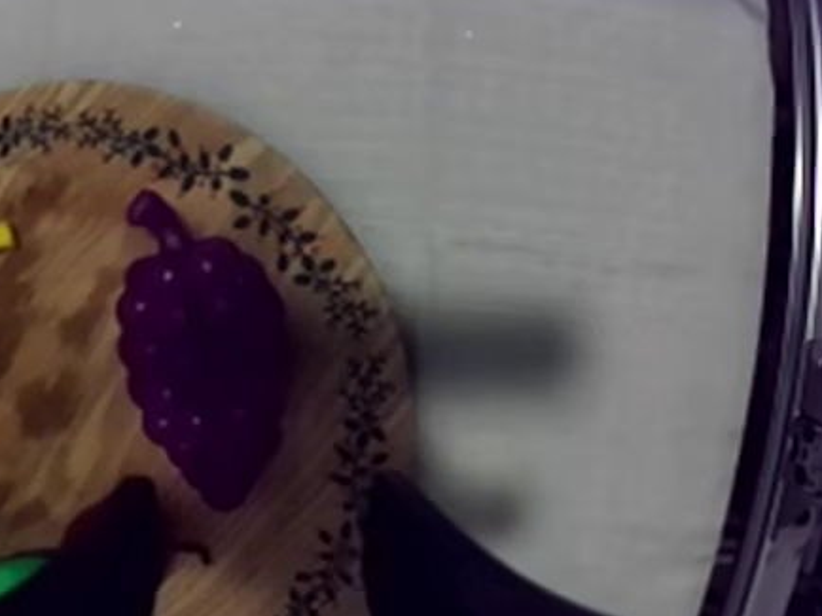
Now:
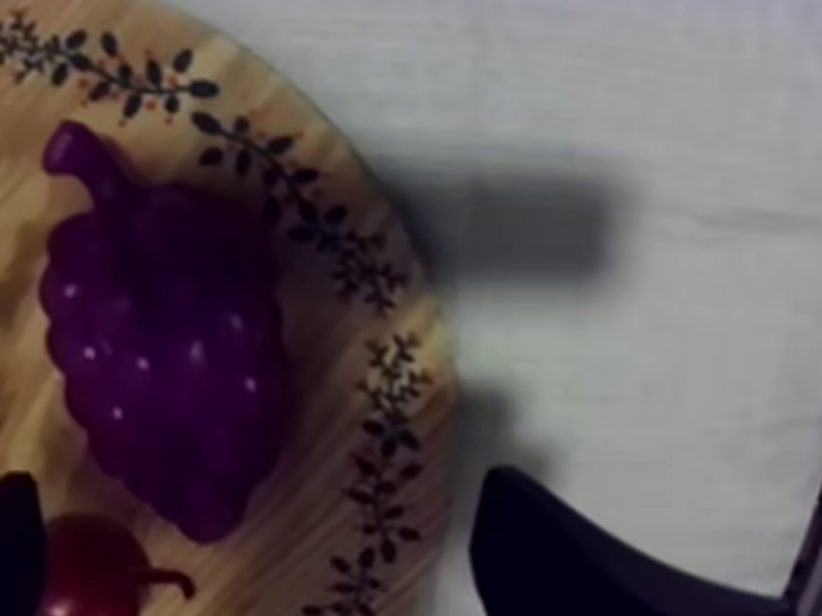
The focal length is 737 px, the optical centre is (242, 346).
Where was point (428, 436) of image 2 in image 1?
[392, 432]
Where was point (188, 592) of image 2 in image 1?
[206, 562]
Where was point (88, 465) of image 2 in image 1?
[137, 449]
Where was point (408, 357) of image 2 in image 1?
[377, 370]
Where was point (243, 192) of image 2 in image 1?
[263, 248]
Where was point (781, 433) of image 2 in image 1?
[687, 443]
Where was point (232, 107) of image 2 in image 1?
[258, 187]
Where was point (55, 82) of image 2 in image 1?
[133, 163]
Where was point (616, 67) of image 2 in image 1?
[535, 159]
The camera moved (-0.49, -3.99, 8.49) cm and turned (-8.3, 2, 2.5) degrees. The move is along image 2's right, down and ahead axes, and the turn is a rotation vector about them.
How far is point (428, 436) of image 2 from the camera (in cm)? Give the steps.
Same point in image 1: (392, 432)
Lens distortion: small
With the camera's turn undone = (392, 432) rotated by (8.3, -2, -2.5) degrees = (366, 319)
Parallax in y = 319 - 436 = -117 px
Pixels from centre = 319 - 346 = -27 px
Depth = (focal length * move down - pixels from centre * move ahead) / parallax = (737 * (-3.99) - (-27) * 8.49) / (-117) = (-2940.63 - (-229.23)) / (-117) = -2711.4 / (-117) = 23.2 cm
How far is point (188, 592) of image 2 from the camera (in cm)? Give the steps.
Same point in image 1: (206, 562)
Lens distortion: too large to triangulate
Estimated depth: about 27.0 cm
